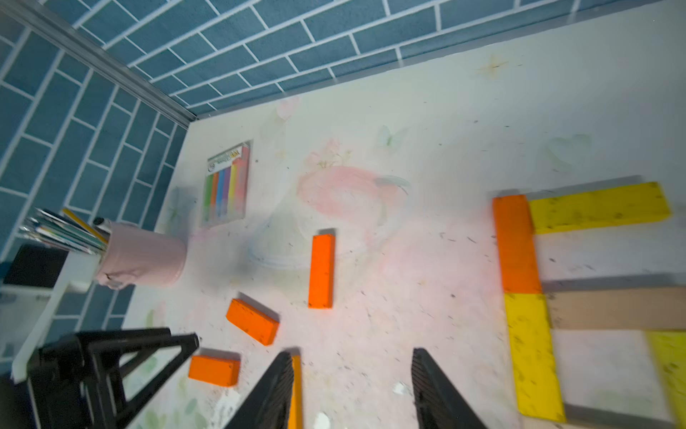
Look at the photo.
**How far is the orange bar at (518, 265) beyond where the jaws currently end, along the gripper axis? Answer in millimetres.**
125

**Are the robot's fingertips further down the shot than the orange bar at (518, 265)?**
yes

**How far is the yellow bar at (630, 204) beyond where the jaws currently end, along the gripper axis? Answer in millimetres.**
130

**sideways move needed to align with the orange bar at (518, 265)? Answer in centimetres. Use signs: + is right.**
16.0

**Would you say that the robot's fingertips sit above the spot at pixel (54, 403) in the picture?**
yes

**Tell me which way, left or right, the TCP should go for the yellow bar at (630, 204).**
right

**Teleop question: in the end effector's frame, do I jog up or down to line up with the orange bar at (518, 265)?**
down

